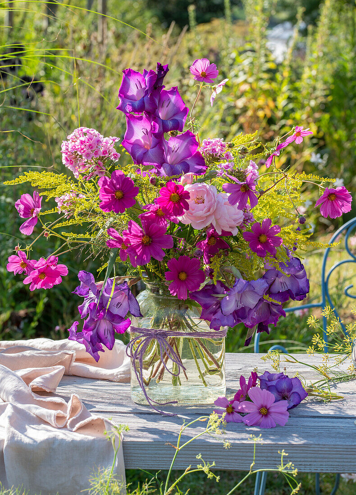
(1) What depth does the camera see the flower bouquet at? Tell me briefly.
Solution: Close to 120 cm.
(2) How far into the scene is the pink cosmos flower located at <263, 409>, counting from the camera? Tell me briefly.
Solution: 123 cm from the camera.
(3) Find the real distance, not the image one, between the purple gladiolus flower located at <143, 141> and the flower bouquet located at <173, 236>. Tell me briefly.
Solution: Straight line: 16 cm.
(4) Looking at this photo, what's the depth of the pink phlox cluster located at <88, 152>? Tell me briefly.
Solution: Around 116 cm.
